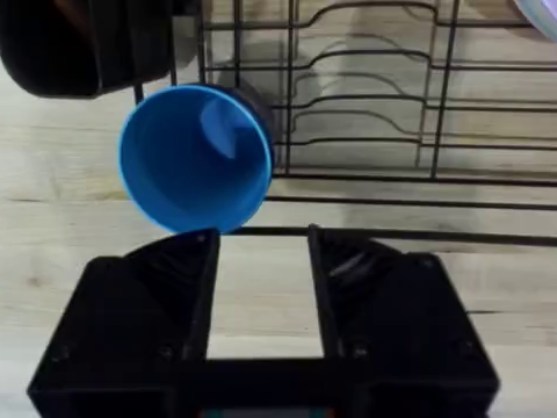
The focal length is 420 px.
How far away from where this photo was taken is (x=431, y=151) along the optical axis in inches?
13.26

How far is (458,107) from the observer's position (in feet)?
1.059

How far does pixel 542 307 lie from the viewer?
1.246ft

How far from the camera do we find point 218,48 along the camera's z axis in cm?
31.6

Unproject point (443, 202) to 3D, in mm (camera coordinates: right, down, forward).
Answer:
(133, -5, 350)

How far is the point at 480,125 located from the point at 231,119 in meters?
0.188

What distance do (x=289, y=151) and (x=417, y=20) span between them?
0.130 metres

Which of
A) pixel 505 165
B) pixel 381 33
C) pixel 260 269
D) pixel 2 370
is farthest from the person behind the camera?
pixel 2 370

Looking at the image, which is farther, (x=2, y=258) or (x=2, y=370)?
(x=2, y=370)

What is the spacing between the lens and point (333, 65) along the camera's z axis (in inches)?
12.49

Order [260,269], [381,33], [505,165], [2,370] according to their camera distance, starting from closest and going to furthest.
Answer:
[381,33] → [505,165] → [260,269] → [2,370]

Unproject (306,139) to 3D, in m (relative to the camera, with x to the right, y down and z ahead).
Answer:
(0.022, -0.055, 0.339)

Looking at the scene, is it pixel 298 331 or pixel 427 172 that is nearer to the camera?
pixel 427 172

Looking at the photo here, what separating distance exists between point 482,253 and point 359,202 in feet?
0.370

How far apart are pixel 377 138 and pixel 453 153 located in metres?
0.059

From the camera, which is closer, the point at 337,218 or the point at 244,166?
the point at 244,166

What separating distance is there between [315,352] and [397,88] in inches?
9.90

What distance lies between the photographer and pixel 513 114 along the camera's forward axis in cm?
32.3

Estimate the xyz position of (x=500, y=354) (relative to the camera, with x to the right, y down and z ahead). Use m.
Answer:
(0.203, 0.133, 0.400)

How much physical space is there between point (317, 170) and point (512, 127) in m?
0.148

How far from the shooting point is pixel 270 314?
39.9 centimetres

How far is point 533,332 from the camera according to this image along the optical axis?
1.278 ft

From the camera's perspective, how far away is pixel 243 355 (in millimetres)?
419
